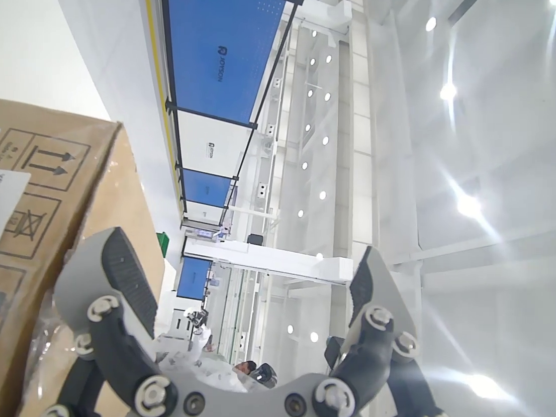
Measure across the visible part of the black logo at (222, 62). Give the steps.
True span: about 31.9 cm
Opposite edges: (222, 46), (222, 81)
Span in pixels = 81 - 46 = 35 px
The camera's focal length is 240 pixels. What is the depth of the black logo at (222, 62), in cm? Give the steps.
Distance from the camera = focal length * true span / span in pixels = 240 * 31.9 / 35 = 218.7 cm
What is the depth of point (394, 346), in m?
0.075
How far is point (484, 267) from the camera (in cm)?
313.8
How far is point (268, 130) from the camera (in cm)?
673.3
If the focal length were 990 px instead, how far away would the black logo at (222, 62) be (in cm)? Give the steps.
Distance from the camera = focal length * true span / span in pixels = 990 * 31.9 / 35 = 902.3 cm
